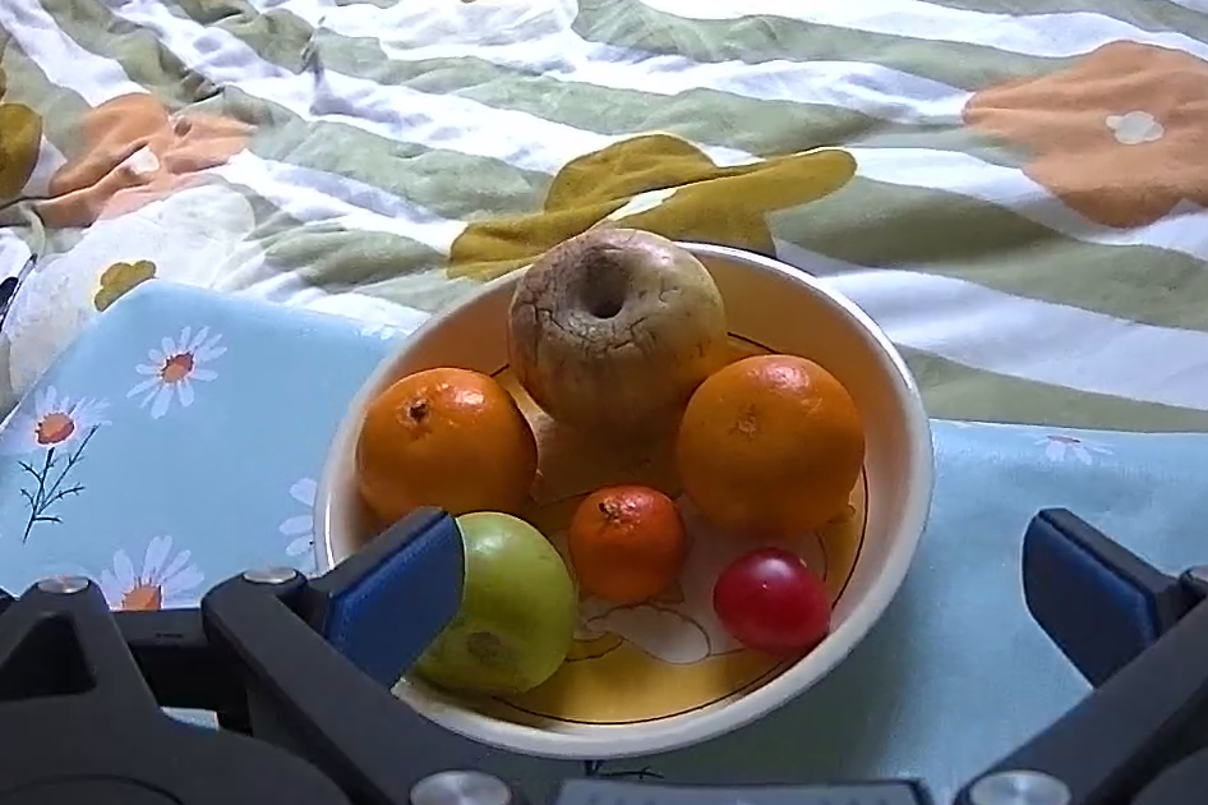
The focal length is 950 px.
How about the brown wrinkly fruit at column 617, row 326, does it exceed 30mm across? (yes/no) yes
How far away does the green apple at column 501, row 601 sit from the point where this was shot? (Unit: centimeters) about 24.3cm
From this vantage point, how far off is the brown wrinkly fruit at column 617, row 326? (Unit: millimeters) about 297mm
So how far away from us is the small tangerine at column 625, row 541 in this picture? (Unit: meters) about 0.273m
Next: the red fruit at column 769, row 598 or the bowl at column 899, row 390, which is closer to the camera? the red fruit
